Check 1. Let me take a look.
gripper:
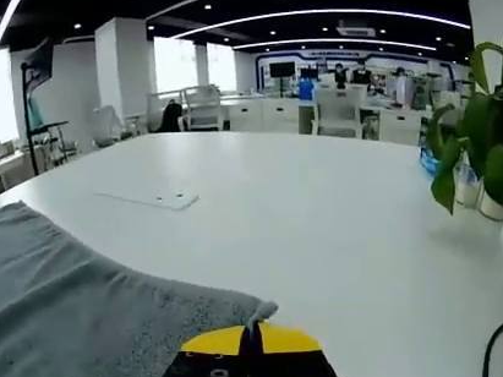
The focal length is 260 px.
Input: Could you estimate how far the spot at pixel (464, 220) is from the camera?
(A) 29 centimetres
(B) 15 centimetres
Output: A
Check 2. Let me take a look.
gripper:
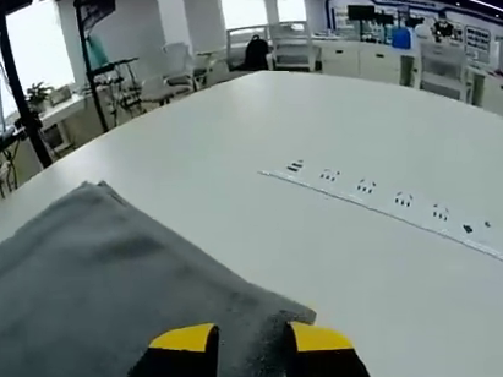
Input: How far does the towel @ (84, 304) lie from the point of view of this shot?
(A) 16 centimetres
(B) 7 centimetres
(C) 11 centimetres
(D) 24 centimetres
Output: A
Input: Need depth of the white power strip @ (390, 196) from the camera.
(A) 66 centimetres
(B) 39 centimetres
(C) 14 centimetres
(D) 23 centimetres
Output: D
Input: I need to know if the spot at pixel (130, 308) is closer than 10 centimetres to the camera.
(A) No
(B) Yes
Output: A
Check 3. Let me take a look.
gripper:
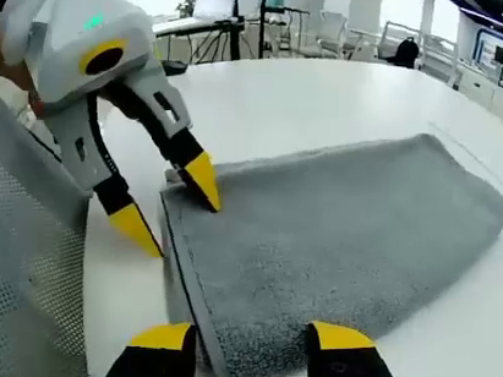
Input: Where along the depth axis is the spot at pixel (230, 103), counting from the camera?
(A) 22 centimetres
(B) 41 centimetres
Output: B
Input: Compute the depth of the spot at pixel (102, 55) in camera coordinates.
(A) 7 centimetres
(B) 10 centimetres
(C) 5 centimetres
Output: B
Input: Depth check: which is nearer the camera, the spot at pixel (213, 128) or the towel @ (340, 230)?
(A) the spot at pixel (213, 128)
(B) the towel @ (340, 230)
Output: B
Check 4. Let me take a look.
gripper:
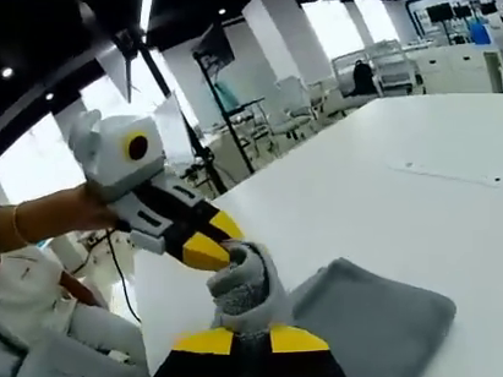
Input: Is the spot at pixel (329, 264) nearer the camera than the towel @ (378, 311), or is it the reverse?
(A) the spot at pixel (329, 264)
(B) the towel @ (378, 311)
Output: B
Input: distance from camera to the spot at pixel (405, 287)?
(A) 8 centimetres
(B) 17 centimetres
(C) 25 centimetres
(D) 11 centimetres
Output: C
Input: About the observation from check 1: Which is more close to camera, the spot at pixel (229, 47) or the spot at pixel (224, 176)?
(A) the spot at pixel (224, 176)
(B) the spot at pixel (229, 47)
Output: A
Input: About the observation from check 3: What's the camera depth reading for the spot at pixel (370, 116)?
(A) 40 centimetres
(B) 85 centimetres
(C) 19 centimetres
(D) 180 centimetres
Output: A
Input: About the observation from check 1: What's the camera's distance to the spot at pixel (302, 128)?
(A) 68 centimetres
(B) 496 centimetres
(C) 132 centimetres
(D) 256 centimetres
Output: D
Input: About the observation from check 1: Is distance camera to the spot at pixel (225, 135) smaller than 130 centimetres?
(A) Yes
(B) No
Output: A
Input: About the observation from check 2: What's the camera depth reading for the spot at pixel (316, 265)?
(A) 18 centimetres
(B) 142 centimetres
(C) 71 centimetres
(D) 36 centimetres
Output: A
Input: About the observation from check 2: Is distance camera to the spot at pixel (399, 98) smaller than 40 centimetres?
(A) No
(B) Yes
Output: A
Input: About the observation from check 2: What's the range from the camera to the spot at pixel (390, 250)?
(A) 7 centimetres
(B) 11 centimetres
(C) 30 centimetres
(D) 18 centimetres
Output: D
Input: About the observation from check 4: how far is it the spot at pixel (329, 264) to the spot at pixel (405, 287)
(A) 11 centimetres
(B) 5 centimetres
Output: A
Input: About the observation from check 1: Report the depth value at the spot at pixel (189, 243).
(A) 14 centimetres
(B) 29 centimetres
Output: B
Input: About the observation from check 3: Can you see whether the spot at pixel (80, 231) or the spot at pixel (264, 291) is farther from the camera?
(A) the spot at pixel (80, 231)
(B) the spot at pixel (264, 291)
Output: A
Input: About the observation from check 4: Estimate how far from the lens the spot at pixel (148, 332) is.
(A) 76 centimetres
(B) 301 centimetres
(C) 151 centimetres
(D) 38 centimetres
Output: D
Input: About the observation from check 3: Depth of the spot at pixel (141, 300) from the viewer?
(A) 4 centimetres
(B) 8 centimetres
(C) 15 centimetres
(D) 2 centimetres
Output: C
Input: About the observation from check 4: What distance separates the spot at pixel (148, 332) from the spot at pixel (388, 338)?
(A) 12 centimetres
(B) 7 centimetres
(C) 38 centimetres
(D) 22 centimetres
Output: C
